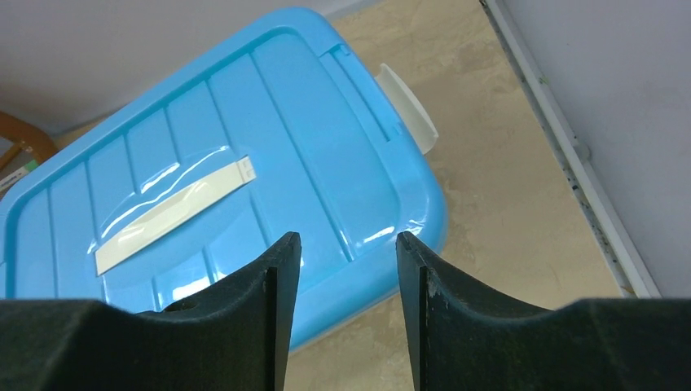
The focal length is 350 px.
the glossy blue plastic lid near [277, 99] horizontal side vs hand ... left
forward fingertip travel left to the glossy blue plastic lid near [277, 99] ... 12.9 centimetres
